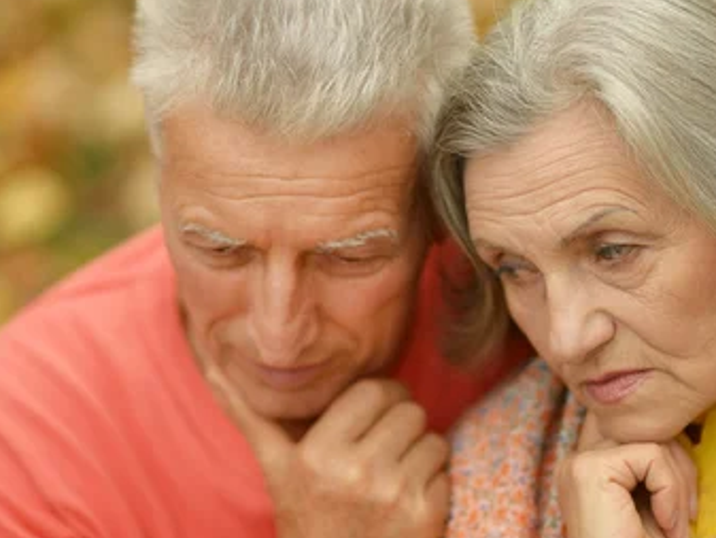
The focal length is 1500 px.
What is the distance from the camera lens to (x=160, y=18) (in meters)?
2.40

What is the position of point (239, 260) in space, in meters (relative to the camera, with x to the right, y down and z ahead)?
(-0.19, -0.01, 2.38)

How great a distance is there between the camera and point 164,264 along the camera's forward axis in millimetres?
2807

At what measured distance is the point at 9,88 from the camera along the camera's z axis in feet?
15.6

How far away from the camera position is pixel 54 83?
15.6 feet

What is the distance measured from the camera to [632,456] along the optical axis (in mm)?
2249

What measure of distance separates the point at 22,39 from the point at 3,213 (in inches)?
31.6

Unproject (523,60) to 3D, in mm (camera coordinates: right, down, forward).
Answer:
(240, -301, 2175)

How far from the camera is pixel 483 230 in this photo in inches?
87.8

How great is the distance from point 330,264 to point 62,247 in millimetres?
2054

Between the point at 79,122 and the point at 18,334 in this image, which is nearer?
the point at 18,334

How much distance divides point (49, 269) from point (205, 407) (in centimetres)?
168

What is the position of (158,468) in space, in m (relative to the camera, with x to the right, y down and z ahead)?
(-0.35, 0.35, 2.66)

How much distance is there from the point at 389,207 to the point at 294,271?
0.59ft

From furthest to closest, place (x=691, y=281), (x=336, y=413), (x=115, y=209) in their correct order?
1. (x=115, y=209)
2. (x=336, y=413)
3. (x=691, y=281)

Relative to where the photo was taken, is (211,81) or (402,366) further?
(402,366)

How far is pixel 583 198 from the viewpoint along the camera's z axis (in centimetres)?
210

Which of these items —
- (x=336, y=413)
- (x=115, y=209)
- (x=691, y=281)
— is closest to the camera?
(x=691, y=281)

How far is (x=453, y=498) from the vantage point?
2.48 metres

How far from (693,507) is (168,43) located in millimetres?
1082

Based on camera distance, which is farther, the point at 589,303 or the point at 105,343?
the point at 105,343

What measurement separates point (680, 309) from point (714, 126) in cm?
26

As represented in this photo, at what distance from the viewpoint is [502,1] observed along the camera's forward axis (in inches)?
95.7
